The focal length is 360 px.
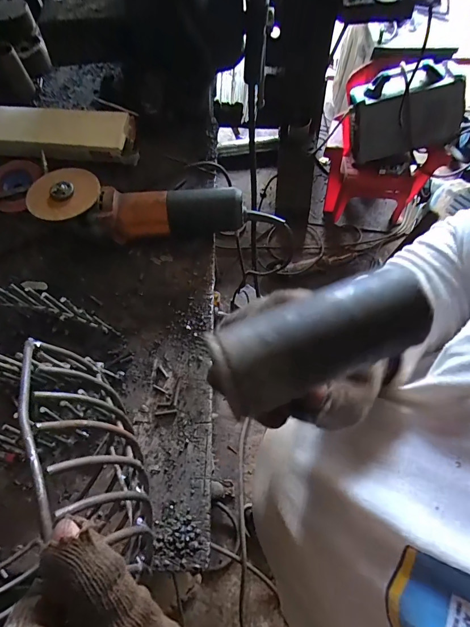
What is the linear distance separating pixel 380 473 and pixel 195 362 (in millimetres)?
268

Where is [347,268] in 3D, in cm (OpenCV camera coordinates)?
(46.9, -18.8, 149.4)

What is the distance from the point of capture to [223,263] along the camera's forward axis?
1.491m

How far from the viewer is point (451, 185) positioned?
1.147m

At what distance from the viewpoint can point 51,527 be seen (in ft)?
0.551

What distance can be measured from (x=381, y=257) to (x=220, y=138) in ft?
3.303

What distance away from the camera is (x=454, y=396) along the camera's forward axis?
8.30 inches

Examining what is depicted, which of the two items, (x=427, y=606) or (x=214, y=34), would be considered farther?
(x=214, y=34)

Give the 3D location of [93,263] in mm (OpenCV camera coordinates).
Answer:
(-209, -74, 532)

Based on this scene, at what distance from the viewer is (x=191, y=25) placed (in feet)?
1.835

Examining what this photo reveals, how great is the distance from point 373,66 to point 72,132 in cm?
121.0

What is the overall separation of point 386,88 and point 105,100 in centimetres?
109.6

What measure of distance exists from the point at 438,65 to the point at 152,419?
1.488 meters

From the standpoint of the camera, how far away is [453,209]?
113.3cm

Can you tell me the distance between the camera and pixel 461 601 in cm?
15.9

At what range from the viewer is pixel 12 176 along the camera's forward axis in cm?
57.8

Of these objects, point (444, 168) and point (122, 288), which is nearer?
point (122, 288)

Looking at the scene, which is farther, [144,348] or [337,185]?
[337,185]

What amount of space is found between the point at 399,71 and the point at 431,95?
0.140 meters

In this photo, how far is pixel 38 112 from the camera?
0.586 metres

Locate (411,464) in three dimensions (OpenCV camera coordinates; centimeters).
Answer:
(11.1, 9.5, 22.6)

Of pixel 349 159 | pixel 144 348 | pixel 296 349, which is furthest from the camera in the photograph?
pixel 349 159

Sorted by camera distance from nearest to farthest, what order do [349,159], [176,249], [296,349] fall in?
1. [296,349]
2. [176,249]
3. [349,159]
